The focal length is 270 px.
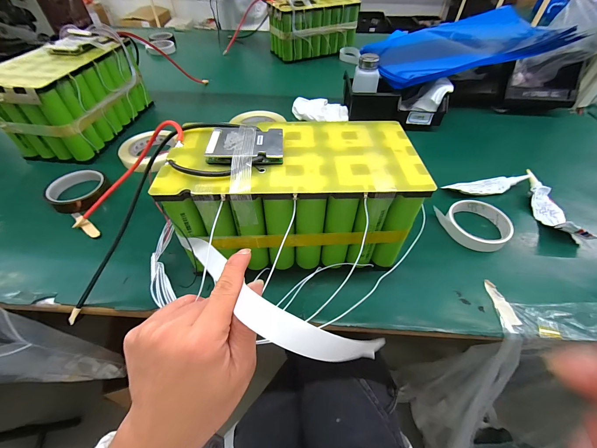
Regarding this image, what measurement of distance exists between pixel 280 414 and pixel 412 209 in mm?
358

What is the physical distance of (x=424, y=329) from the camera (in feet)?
1.01

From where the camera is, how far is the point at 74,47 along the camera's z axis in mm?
518

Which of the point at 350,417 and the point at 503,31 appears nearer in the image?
the point at 350,417

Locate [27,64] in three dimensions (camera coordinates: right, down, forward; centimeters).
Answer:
(-48.1, -28.3, 47.6)

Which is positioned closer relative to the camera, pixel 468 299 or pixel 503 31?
pixel 468 299

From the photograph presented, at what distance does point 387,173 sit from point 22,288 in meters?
0.47

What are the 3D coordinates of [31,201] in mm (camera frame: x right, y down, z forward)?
(-428, -35, 429)

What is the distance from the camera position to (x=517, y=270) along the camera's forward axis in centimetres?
36.6

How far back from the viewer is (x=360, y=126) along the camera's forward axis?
34.2cm

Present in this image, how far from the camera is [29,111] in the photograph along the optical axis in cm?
45.1

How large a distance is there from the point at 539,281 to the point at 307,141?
1.148 feet

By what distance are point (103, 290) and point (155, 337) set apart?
23.1cm

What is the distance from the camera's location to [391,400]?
1.283ft

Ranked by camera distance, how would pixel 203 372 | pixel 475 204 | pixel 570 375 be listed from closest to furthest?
pixel 570 375 < pixel 203 372 < pixel 475 204

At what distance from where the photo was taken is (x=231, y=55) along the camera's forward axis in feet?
3.66

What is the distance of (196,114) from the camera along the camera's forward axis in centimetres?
78.4

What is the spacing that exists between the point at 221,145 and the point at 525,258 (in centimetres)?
43.8

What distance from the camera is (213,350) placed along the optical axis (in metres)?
0.17

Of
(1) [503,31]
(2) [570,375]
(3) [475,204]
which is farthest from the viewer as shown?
(1) [503,31]

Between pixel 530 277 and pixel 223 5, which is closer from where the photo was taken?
pixel 530 277

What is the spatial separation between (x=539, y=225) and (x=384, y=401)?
0.36m

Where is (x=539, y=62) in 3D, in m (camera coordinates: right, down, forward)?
(0.600, -0.402, 0.666)
